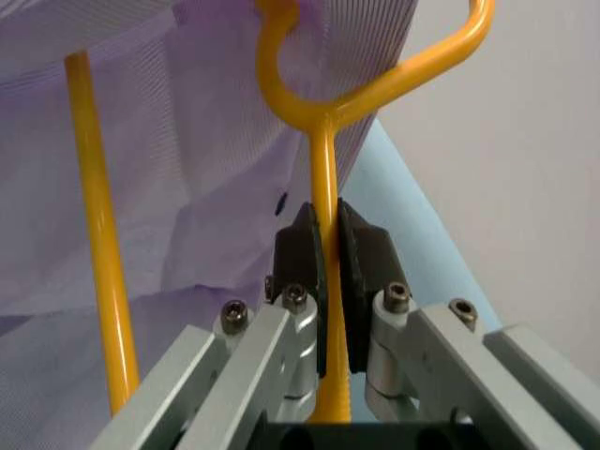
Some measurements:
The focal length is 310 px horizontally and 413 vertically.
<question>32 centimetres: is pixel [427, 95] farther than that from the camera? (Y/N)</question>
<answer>Y.</answer>
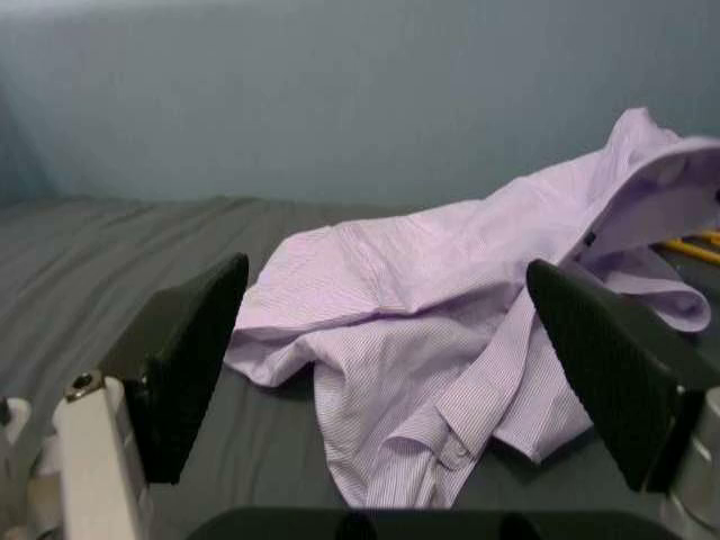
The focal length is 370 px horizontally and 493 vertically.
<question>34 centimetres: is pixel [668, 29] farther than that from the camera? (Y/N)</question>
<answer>Y.</answer>
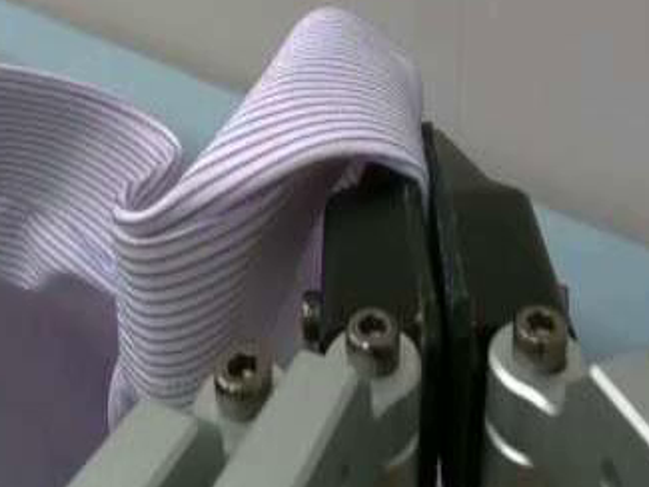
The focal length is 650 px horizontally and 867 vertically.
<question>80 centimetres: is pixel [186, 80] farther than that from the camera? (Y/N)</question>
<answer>Y.</answer>
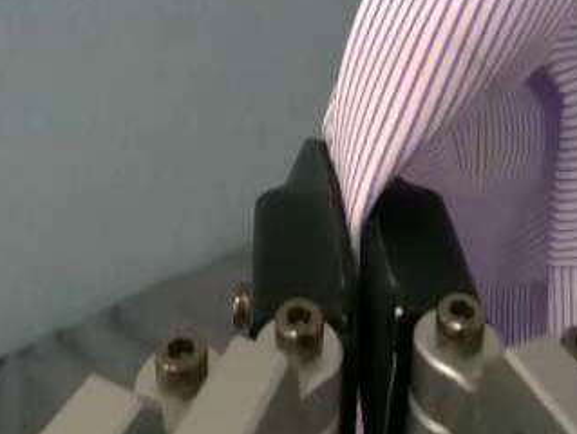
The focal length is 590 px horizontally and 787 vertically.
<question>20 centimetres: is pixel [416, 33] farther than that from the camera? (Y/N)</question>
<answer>N.</answer>
